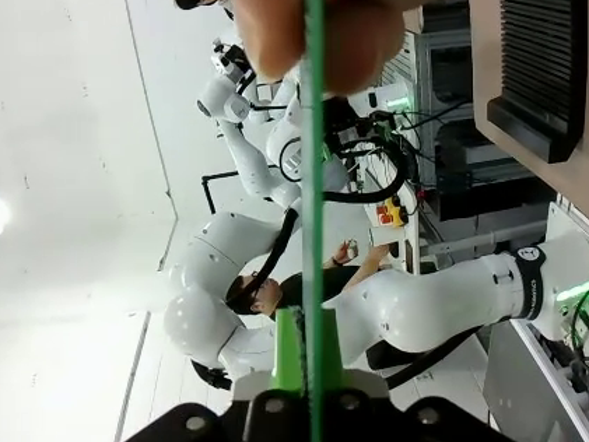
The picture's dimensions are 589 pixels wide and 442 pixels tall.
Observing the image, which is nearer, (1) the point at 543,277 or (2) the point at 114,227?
(1) the point at 543,277

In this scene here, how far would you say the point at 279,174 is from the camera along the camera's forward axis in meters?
1.771

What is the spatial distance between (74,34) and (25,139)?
1.283 metres

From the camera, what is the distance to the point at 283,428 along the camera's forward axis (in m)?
0.099

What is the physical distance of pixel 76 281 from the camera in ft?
15.249

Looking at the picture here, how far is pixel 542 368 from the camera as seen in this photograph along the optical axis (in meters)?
0.885

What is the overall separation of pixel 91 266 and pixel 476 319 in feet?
15.593

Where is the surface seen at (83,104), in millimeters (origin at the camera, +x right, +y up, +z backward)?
(-2208, 1204, -4842)

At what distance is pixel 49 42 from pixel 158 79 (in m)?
1.219

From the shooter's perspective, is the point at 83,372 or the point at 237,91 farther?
the point at 83,372

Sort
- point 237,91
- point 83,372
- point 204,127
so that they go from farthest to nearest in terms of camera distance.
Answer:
point 204,127 > point 83,372 > point 237,91

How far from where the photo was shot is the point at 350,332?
2.549 feet

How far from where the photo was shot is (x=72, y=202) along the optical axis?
5333 mm

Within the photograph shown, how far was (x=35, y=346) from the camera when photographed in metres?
3.833

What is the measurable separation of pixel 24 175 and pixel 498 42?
18.066 feet

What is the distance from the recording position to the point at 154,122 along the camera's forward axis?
5.086m

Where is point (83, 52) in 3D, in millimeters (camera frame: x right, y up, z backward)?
(-2139, 1688, -4583)

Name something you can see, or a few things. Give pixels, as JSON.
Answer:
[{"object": "PCB", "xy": [314, 133]}]
